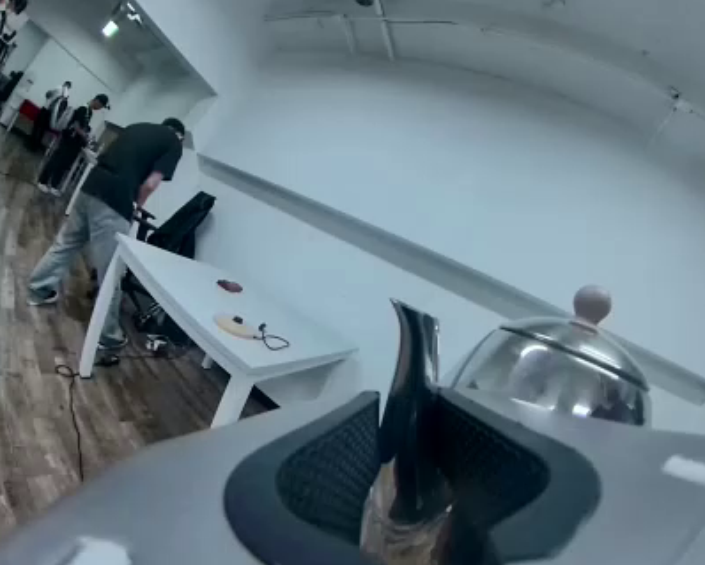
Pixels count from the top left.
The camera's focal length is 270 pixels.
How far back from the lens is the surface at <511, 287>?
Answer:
About 1.288 meters from the camera.
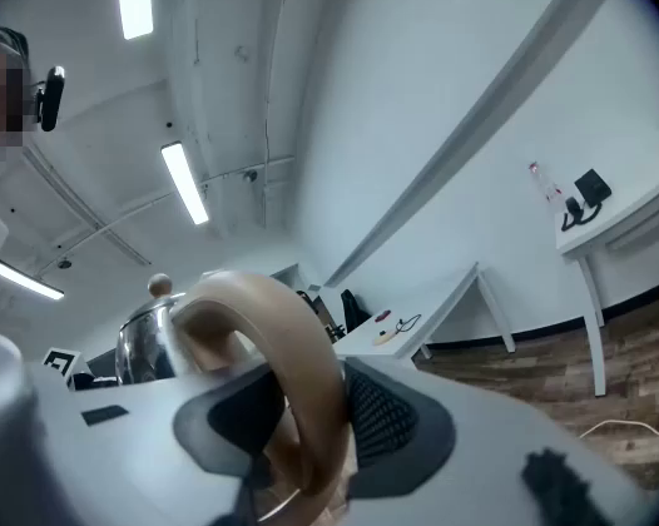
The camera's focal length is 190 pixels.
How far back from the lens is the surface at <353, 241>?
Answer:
About 2.107 meters from the camera.
